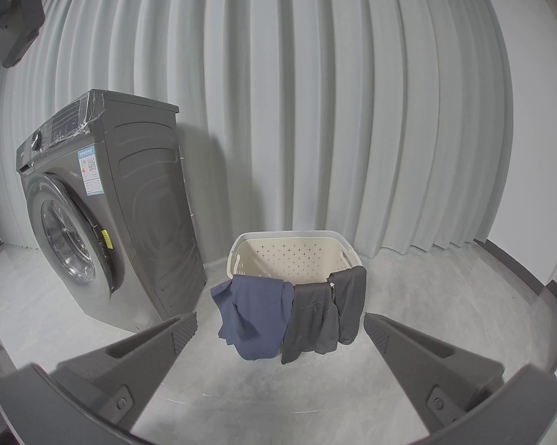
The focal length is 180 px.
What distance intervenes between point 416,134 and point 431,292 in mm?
858

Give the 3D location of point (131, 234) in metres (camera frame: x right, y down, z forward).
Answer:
(-0.383, 0.031, 0.392)

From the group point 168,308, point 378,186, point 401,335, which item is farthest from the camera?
point 378,186

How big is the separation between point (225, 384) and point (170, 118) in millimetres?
937

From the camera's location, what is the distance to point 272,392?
435 mm

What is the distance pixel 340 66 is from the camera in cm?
66.4

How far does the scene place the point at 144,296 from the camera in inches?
17.36

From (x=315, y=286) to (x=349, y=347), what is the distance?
36.2cm

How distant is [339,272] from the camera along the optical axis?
44.9 centimetres

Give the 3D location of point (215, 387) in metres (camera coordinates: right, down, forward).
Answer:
(-0.201, 0.534, 0.437)

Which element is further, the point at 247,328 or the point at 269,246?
the point at 269,246

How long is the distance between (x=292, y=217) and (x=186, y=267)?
1.938ft

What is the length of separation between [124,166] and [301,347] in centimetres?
70.9

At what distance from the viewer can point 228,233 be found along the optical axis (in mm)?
961

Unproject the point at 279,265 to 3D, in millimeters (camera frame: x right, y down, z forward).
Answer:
(2, 175, 721)

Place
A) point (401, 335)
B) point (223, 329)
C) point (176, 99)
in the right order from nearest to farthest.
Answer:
point (401, 335) < point (223, 329) < point (176, 99)

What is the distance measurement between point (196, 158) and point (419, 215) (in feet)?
4.154

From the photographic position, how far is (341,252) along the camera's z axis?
0.626 metres

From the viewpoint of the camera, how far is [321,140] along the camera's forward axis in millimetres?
747

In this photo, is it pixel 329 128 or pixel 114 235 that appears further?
pixel 329 128

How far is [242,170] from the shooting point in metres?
0.848

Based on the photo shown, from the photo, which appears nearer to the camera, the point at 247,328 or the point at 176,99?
the point at 247,328

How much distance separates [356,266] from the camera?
46.4 centimetres
